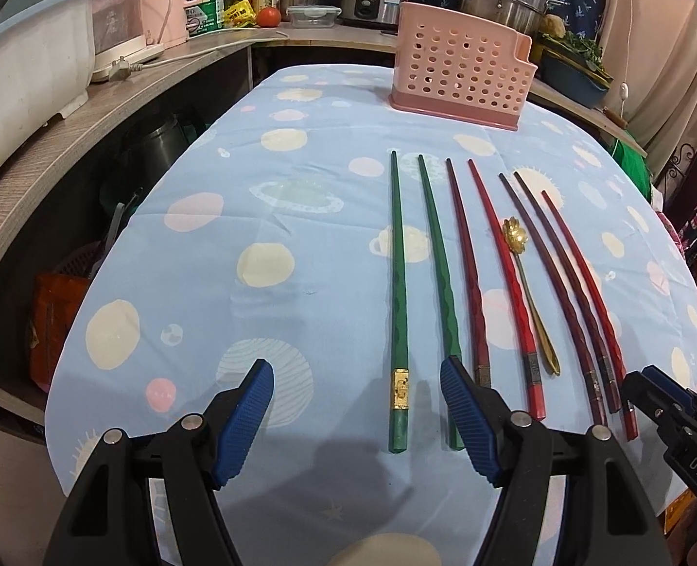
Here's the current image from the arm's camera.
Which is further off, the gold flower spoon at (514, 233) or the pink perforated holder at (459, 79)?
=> the pink perforated holder
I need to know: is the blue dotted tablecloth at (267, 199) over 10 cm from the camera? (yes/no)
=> yes
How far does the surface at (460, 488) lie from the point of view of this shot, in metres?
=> 0.107 m
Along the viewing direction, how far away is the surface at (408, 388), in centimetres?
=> 13.7 cm
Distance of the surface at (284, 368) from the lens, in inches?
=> 5.5 in
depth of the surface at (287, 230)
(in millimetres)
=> 192 mm
